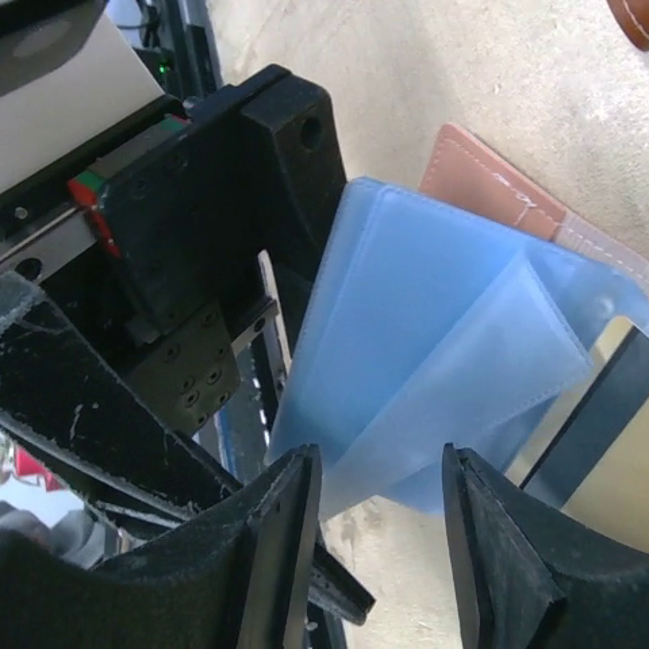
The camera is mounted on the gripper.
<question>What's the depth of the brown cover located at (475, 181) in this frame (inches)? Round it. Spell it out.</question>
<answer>seven inches</answer>
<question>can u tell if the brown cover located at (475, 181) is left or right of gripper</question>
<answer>right</answer>
